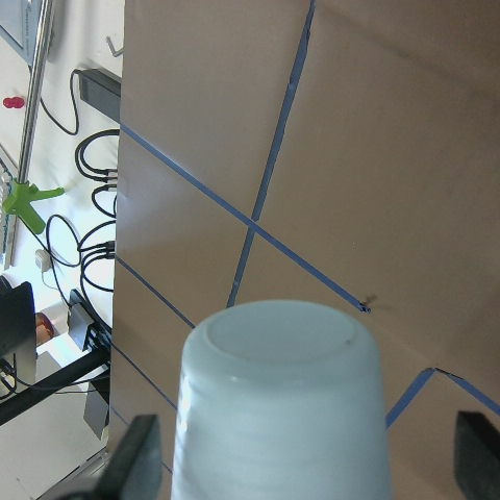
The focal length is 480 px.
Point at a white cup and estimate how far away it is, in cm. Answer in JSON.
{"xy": [281, 416], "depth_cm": 12.4}
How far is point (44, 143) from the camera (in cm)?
94.8
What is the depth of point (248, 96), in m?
0.479
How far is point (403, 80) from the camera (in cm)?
37.4
